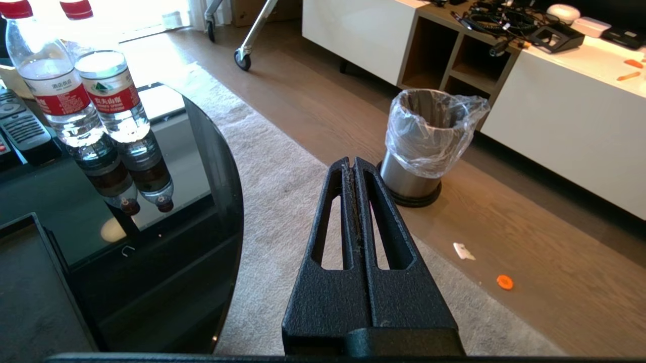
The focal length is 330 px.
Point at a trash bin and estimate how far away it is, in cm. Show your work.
Location: (424, 140)
Endpoints: (388, 119), (457, 160)
Apparent size = √((457 − 388)² + (160 − 119)²) = 80 px
True size ≈ 21.8 cm
Depth = focal length × true size ÷ apparent size = 330 × 21.8 ÷ 80 = 89.9 cm
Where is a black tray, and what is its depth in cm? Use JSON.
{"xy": [30, 292], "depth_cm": 35.6}
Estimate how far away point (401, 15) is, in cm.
118.7
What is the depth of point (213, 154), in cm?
52.2
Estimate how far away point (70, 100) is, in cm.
44.6
